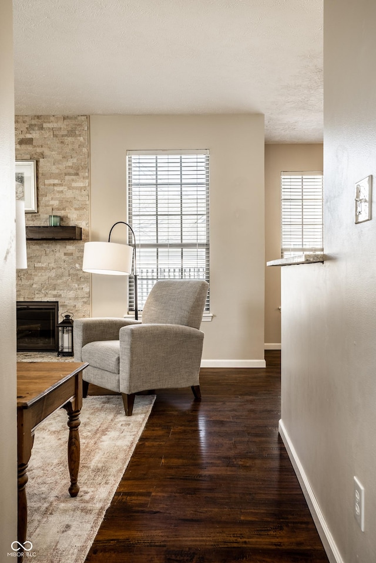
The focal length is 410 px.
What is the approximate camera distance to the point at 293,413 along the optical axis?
2240mm

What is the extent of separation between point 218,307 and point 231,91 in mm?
2275

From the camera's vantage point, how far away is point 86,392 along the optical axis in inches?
139

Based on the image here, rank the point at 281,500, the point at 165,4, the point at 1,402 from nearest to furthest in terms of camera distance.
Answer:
the point at 1,402
the point at 281,500
the point at 165,4

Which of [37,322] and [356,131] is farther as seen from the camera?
[37,322]

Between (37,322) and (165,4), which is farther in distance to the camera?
(37,322)

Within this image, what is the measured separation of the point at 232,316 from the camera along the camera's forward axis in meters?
4.68

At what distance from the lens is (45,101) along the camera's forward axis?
4.36 m

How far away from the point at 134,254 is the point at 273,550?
3.61 metres

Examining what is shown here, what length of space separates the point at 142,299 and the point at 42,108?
2408mm

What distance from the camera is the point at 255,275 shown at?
15.3 ft

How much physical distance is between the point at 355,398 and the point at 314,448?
0.64 meters

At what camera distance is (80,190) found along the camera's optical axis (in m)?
4.72

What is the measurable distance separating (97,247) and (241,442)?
7.30ft

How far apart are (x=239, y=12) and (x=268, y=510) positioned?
306 cm

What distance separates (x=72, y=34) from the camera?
3.13m

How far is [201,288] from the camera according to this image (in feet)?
11.6

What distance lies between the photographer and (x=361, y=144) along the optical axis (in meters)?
1.19

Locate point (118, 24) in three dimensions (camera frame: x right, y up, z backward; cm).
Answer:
(-51, 188, -299)

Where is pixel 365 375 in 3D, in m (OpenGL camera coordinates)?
(0.49, -0.26, -1.13)

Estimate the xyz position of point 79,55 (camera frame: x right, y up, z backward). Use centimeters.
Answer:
(-91, 190, -344)

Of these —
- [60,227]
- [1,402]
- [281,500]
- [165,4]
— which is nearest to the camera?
[1,402]

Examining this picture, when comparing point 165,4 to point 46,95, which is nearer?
point 165,4
